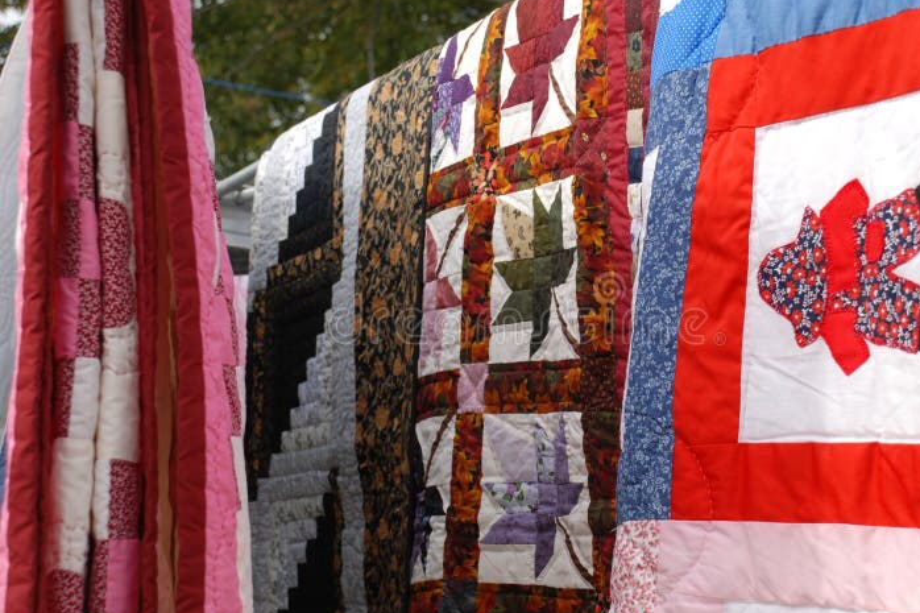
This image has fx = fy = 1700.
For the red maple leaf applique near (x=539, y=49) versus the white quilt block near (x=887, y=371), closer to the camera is the white quilt block.
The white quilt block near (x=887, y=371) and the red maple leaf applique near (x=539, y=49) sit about 26.7in from each other.
